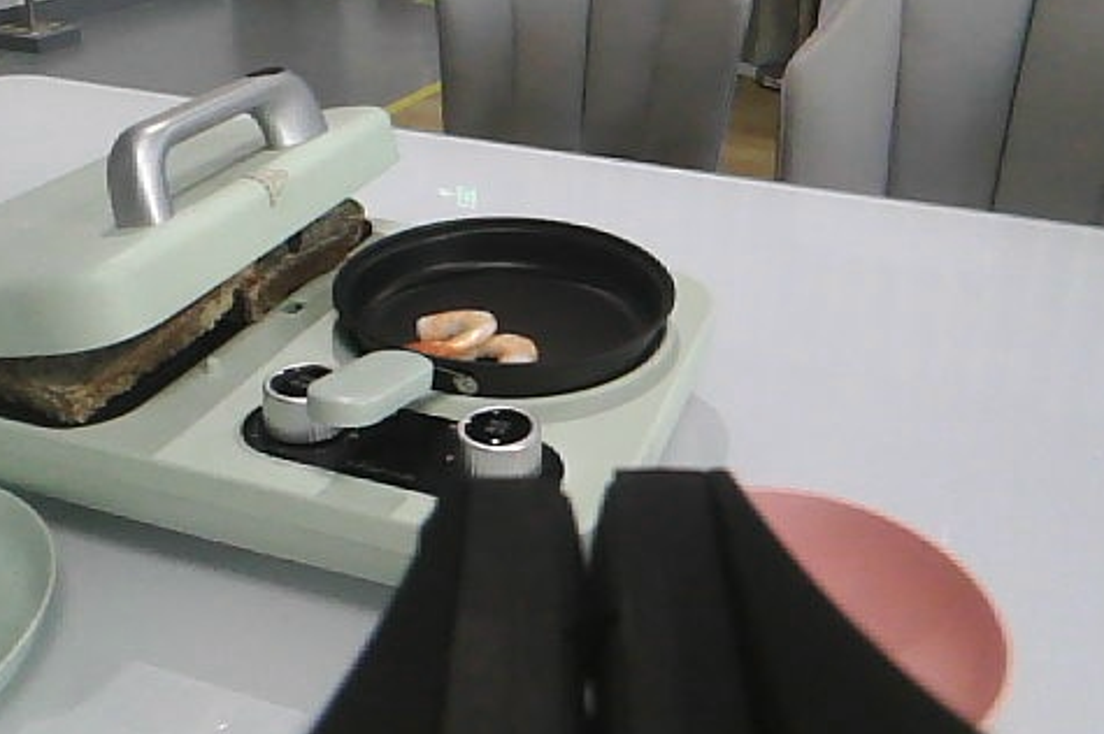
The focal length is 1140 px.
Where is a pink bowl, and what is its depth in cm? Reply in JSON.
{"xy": [916, 600], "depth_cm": 40.9}
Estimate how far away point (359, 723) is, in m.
0.075
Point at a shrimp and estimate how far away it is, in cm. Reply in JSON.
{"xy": [456, 333], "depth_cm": 51.8}
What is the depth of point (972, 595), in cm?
38.3
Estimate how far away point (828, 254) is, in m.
0.791
